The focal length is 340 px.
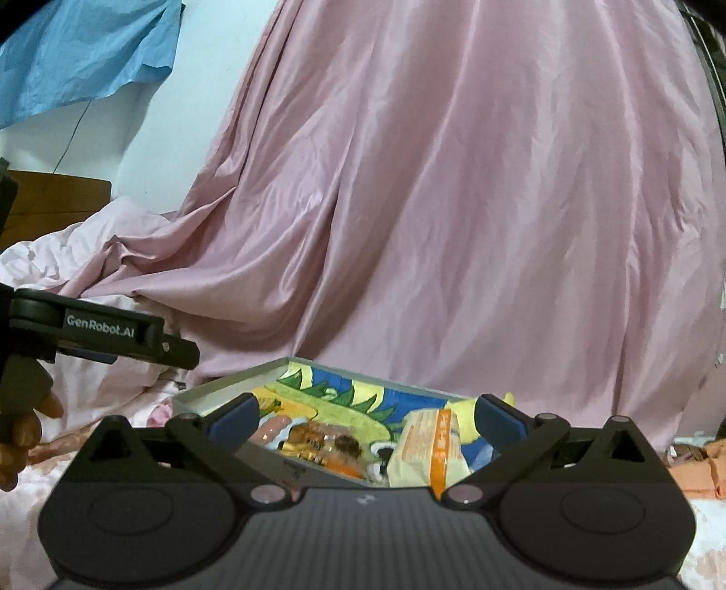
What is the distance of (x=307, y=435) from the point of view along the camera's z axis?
0.33 meters

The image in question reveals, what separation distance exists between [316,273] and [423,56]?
458mm

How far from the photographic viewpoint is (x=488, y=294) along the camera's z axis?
20.20 inches

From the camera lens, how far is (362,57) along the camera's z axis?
563mm

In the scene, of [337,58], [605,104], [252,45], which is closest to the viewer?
[605,104]

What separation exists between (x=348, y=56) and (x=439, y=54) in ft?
0.65

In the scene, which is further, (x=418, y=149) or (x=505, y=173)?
(x=418, y=149)

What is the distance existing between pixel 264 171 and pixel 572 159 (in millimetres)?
550

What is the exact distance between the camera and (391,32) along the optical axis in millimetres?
466

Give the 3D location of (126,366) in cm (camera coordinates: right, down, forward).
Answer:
(-35.9, 7.7, 40.2)

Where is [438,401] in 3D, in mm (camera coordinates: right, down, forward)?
(102, 125, 468)

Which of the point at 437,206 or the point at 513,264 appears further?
the point at 437,206

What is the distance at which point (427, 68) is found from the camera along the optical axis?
49.8cm

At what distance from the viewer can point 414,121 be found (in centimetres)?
53.9

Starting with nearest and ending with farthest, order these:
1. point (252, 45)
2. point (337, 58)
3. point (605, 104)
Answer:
point (605, 104) < point (337, 58) < point (252, 45)

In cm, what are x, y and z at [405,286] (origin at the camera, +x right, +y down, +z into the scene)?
(6.9, -5.1, 60.2)

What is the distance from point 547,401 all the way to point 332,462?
1.441 ft

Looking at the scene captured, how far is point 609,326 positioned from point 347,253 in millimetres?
485

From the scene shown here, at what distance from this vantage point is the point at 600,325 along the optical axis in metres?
0.49

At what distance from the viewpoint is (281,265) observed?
0.52 meters

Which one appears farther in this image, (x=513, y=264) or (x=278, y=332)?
(x=278, y=332)

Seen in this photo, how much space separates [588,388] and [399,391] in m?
0.36

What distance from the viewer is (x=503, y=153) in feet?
1.56
